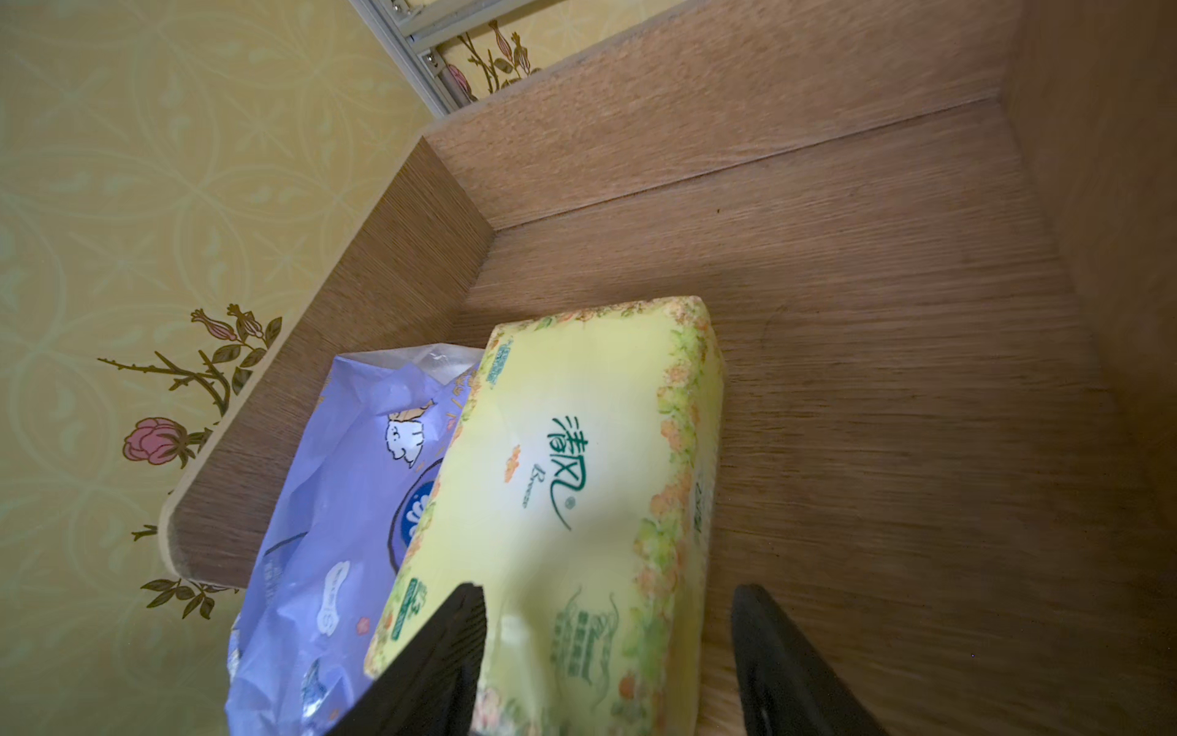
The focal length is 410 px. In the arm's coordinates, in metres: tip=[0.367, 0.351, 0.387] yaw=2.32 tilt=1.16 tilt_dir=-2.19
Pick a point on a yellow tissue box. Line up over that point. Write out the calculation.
Yellow tissue box: pixel (566, 517)
Spot straight below the gripper: (605, 606)
Offset right in the picture ≈ -0.011 m
Offset up in the picture ≈ 0.021 m
Picture right, in the arm's axes = (cos(yaw), sin(yaw)) = (cos(2.32), sin(2.32)) = (-0.681, 0.732)
Picture up, in the arm's axes = (-sin(yaw), cos(yaw)) = (-0.732, -0.681)
Move = offset right * picture right + offset up * picture up = -0.011 * (-0.681, 0.732) + 0.021 * (-0.732, -0.681) = (-0.008, -0.022) m
Goal = tip + move = (0.367, 0.351) + (-0.008, -0.022) = (0.359, 0.329) m
Distance to move = sqrt((-0.008)^2 + (-0.022)^2) = 0.023 m
Lined up already (within 0.02 m)? 0.023 >= 0.02, so no
